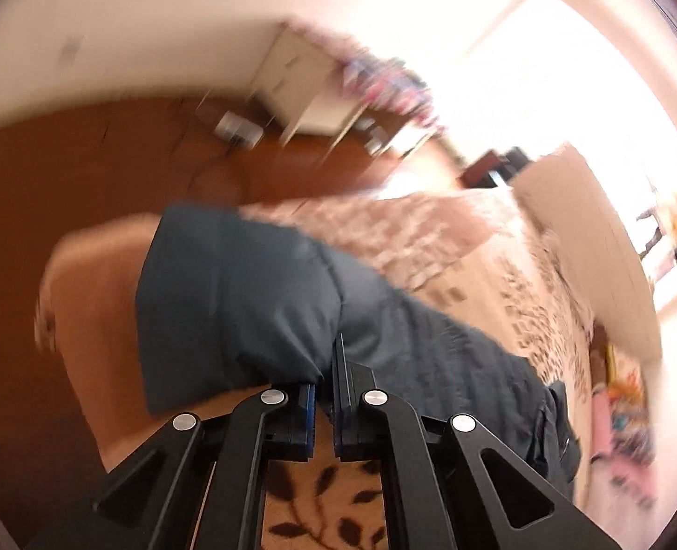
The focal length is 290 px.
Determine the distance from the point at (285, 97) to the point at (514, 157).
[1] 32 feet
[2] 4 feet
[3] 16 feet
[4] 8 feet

[4] 8 feet

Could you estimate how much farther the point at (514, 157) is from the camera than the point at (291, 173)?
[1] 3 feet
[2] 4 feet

[2] 4 feet

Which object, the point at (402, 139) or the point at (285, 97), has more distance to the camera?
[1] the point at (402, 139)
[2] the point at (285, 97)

[1] the point at (402, 139)

